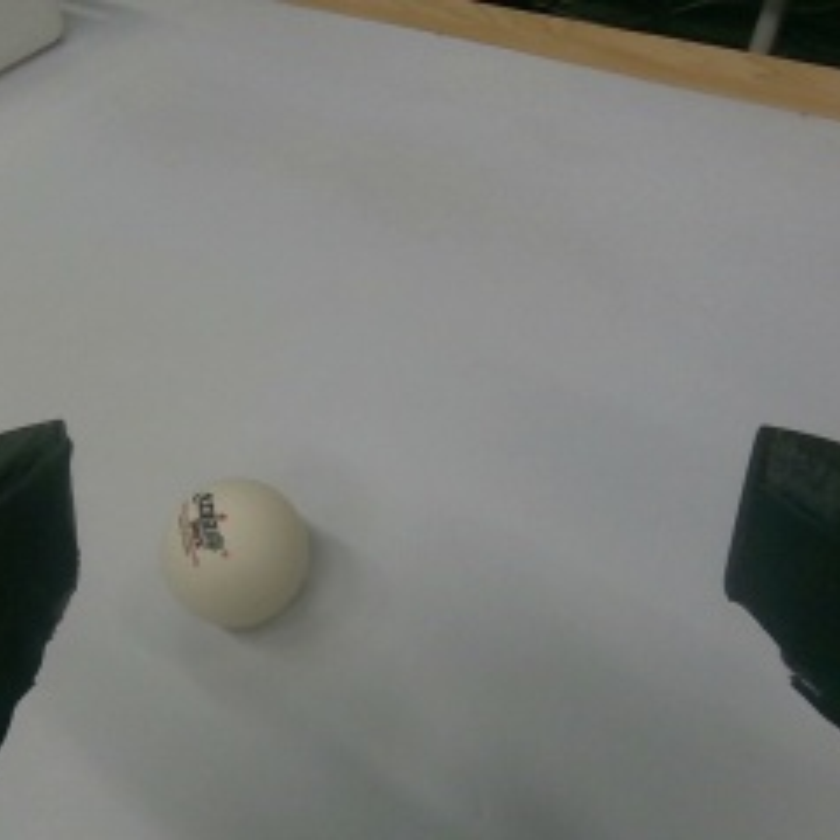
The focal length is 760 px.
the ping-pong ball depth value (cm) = 19.1
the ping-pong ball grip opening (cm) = 3.8
